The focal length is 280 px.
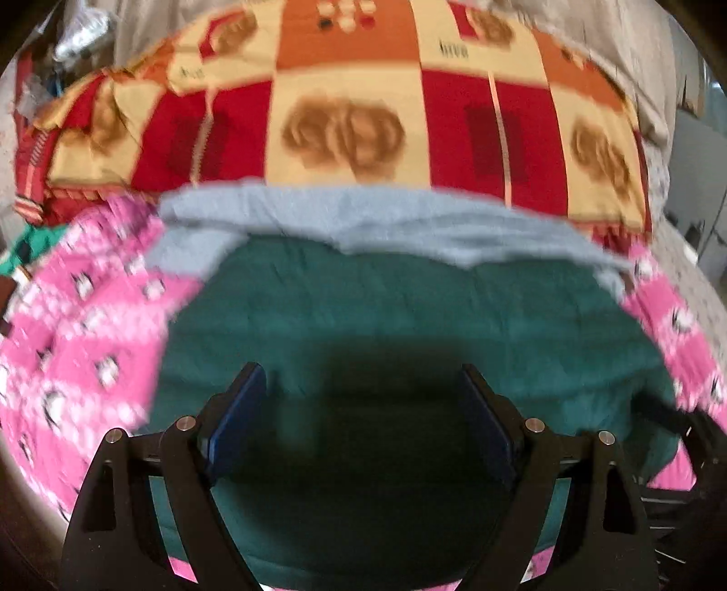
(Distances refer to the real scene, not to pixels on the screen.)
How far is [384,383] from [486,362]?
59 mm

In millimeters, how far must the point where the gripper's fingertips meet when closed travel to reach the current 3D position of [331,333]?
32

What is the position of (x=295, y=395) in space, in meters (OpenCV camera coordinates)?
(-0.031, 0.047, 0.128)

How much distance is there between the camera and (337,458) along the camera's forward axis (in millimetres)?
108

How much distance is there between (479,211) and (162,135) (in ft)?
1.868

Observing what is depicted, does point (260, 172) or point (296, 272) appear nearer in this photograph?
point (296, 272)

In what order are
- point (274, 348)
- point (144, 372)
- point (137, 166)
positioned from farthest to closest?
point (137, 166)
point (144, 372)
point (274, 348)

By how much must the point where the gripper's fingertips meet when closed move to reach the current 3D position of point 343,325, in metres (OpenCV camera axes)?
(-0.009, -0.019, 0.028)

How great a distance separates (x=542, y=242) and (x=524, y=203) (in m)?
0.073

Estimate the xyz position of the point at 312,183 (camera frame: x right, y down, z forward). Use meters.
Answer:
(-0.073, -0.180, 0.408)

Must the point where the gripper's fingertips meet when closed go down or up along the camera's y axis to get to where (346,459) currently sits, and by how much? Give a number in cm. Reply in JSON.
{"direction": "down", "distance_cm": 3.5}

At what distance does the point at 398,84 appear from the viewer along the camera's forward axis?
36.3cm

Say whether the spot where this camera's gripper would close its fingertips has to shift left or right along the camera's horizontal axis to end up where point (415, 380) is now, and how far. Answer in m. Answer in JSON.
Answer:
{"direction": "right", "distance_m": 0.028}

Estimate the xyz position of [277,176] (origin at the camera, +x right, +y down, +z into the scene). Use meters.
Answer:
(-0.132, -0.195, 0.407)

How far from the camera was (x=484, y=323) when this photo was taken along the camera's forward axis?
163 millimetres

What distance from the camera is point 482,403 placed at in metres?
0.089

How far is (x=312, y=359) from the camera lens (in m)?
0.142

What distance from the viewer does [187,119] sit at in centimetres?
37.1

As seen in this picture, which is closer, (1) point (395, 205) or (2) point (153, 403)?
(2) point (153, 403)

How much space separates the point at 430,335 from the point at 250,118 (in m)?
0.466

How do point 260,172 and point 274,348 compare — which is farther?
point 260,172

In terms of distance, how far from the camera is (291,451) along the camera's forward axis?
10.9cm

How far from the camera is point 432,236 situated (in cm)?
37.8

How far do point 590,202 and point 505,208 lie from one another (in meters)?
0.204

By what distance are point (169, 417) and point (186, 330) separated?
0.198 feet

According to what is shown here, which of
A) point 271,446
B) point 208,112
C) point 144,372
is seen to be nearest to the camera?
point 271,446

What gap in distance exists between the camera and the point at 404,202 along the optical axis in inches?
15.08
